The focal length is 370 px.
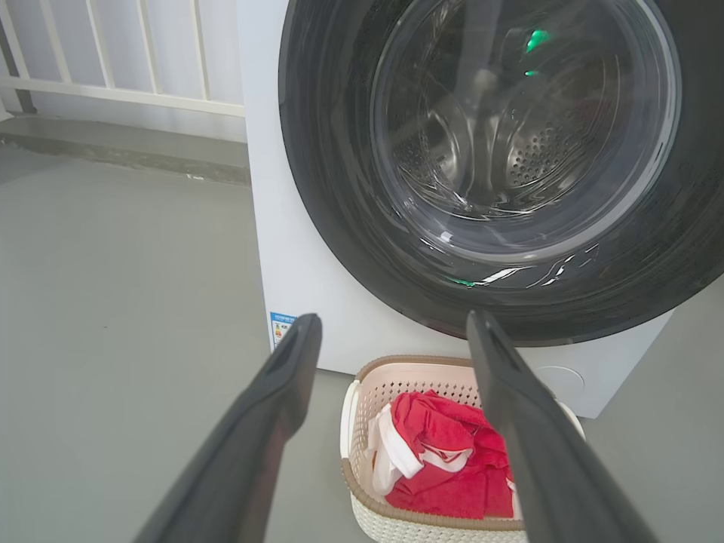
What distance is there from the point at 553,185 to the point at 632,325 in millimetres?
205

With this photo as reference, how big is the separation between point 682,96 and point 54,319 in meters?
1.017

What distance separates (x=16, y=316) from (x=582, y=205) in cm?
97.9

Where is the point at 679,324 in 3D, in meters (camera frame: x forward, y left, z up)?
(0.954, -0.920, -0.152)

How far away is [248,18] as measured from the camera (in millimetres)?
397

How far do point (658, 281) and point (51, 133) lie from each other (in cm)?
178.8

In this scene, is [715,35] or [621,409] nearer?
[715,35]

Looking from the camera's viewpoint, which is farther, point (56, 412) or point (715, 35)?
point (56, 412)

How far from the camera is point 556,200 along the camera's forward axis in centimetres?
46.9

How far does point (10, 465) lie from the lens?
19.49 inches

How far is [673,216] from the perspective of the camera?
15.19 inches

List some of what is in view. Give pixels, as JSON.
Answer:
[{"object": "white railing", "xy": [99, 83]}, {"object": "steel drum", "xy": [515, 151]}]

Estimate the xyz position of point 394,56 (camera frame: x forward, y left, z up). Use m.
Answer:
(0.403, -0.036, 0.236)

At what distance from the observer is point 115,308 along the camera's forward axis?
750mm

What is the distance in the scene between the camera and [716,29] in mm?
301

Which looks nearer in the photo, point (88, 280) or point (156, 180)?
point (88, 280)

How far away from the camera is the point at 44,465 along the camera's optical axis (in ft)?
1.648

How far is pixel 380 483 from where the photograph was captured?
489 millimetres
